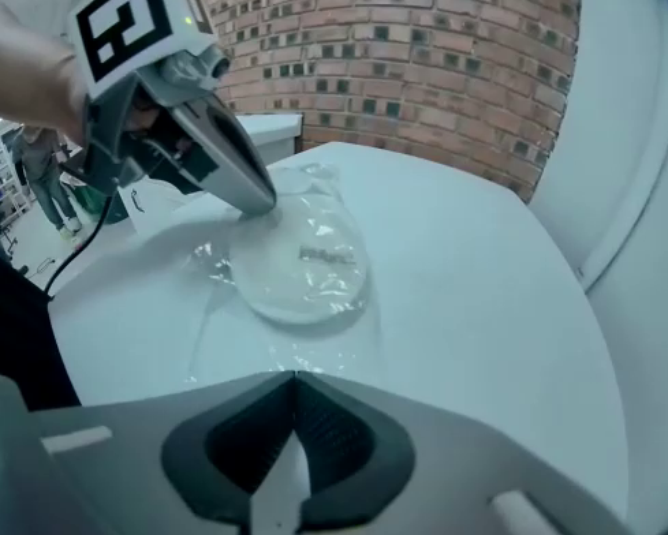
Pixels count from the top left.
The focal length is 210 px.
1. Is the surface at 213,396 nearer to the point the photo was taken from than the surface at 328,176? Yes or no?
Yes.
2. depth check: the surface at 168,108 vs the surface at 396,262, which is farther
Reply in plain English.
Looks like the surface at 396,262.
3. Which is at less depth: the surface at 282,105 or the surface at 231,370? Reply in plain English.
The surface at 231,370 is closest.
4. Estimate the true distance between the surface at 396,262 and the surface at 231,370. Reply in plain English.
About 16.9 centimetres.
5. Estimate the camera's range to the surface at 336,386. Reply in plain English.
It's 9.0 centimetres away.
